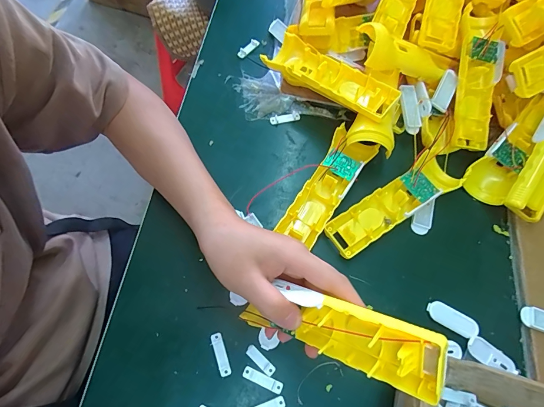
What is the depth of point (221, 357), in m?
0.305
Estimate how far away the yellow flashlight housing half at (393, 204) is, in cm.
36.1
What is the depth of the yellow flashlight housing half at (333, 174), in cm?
36.9
